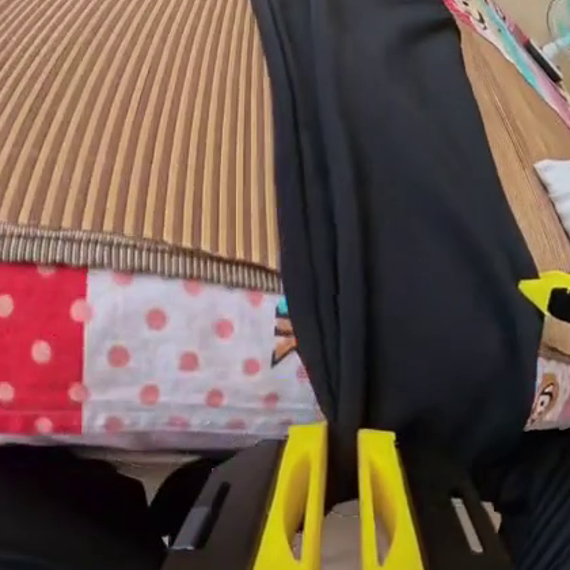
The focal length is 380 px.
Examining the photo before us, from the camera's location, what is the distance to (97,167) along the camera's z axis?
18.0 centimetres

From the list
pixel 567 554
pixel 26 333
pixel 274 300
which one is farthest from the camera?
pixel 567 554

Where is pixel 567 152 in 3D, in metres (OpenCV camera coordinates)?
(0.686, -0.413, 0.842)

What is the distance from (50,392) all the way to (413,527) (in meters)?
0.157

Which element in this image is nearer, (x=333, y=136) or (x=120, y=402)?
(x=120, y=402)

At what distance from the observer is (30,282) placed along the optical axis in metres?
0.149

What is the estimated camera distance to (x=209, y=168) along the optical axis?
0.211 m

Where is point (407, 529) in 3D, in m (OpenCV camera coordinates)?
(0.027, 0.053, 0.069)

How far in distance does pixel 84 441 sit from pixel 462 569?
0.182 meters

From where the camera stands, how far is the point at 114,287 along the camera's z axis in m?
0.165

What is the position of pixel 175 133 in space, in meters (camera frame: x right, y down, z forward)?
(-0.060, -0.086, 0.213)

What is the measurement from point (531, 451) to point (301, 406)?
49.9cm

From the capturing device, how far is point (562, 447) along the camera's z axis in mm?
454

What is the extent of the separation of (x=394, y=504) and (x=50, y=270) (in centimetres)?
16.0

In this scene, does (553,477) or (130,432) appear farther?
(553,477)

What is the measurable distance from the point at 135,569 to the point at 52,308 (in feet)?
0.454

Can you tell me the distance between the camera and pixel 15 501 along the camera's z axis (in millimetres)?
144

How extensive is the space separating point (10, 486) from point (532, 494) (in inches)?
24.20

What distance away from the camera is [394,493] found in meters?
0.081

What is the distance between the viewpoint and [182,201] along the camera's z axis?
0.633 ft

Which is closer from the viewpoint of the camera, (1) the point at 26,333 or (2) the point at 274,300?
(1) the point at 26,333

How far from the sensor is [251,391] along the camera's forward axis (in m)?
0.195

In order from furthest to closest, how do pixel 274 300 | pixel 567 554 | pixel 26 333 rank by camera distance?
pixel 567 554 > pixel 274 300 > pixel 26 333
